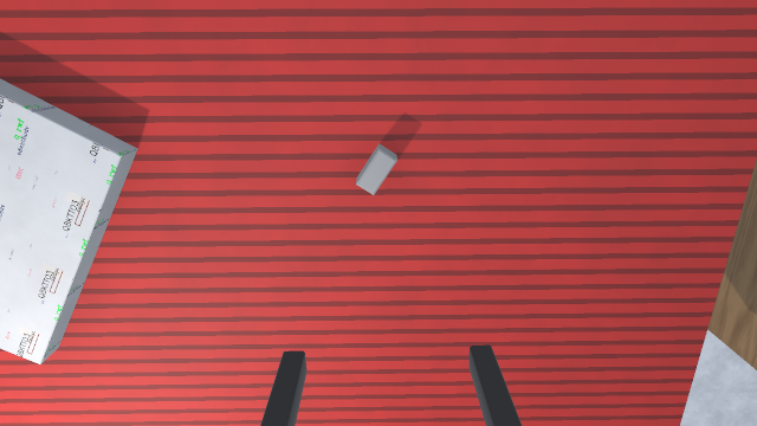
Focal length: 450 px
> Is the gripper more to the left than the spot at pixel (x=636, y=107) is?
Yep.
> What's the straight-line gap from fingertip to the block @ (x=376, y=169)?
21.1 centimeters.
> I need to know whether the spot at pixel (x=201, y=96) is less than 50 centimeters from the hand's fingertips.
Yep.
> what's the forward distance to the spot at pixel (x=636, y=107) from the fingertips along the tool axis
23.5 centimeters.
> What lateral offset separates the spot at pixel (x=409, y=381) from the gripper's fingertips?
Right by 3.0 centimeters.
